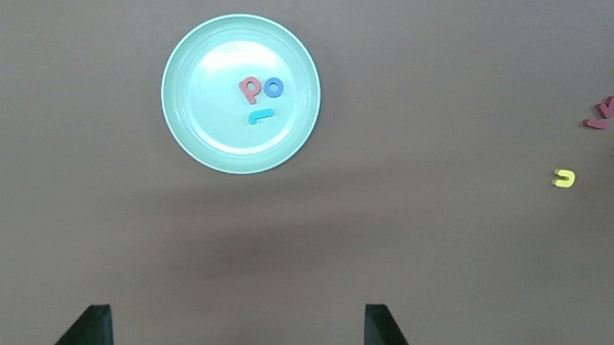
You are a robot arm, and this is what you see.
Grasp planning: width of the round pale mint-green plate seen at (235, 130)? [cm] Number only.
19.8

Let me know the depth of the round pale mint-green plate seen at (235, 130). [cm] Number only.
55.5

